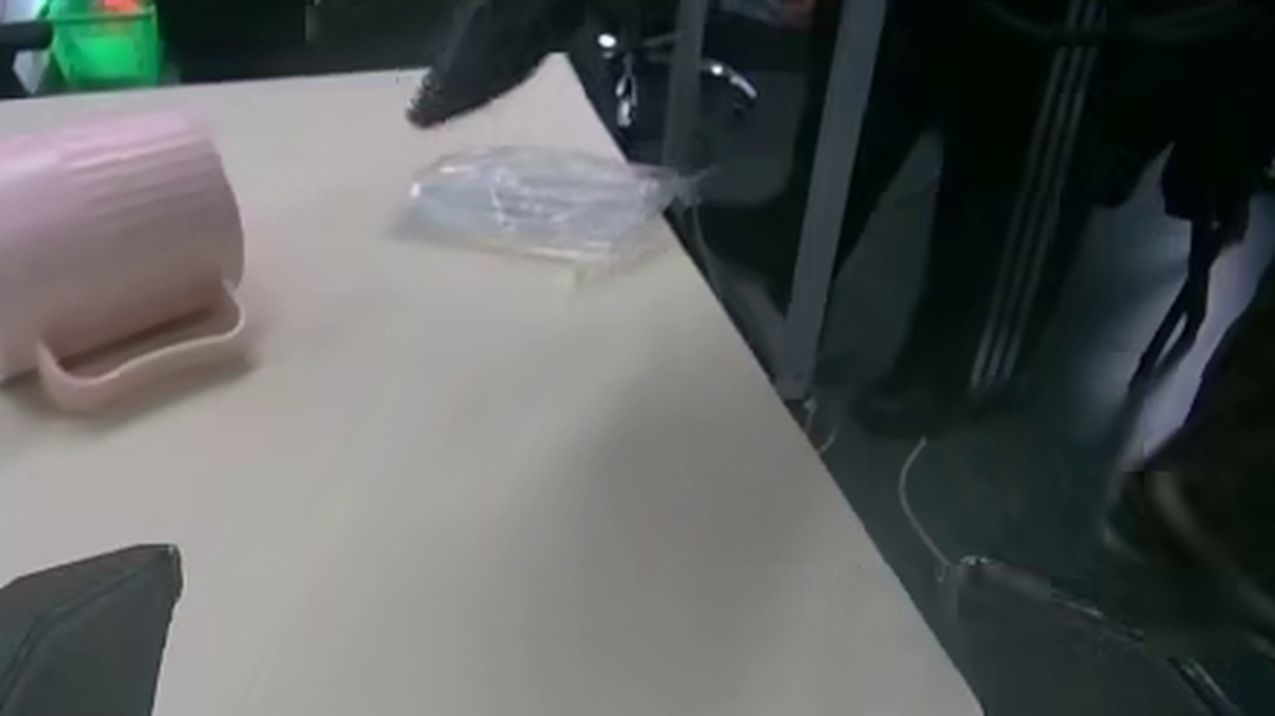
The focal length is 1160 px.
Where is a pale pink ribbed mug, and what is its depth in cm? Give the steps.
Location: (80, 240)
Edge pixels: (56, 129), (118, 401)
Span in the image = sqrt((118 - 56)**2 + (401 - 129)**2) = 279 px
Physical span ~ 9.9 cm
Distance from the camera = focal length * physical span / span in the image = 1160 * 9.9 / 279 = 41.2 cm
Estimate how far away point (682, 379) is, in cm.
43.4
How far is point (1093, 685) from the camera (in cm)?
8.2
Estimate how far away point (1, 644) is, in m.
0.073
